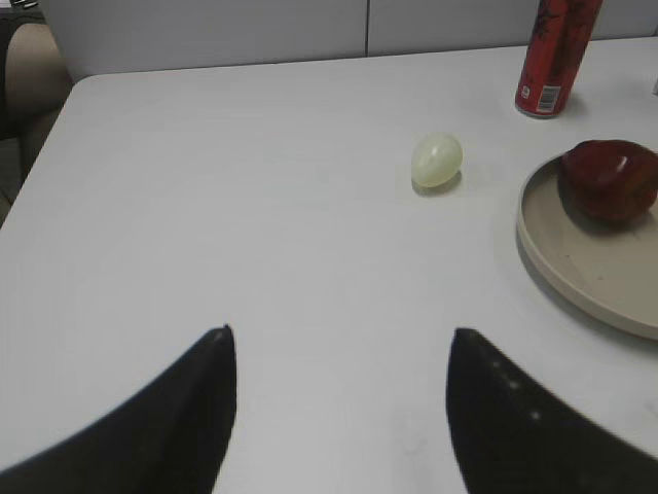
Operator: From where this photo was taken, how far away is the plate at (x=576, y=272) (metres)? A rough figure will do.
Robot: Depth: 0.39 m.
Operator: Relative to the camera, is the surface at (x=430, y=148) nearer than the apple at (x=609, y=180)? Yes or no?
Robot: no
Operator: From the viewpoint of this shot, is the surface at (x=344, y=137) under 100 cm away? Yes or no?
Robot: yes
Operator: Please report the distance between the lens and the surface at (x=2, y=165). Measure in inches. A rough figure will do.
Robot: 37 in or so.
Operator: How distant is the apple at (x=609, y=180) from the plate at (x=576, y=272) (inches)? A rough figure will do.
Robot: Estimated: 3 in.
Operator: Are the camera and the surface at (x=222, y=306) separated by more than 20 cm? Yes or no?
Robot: yes
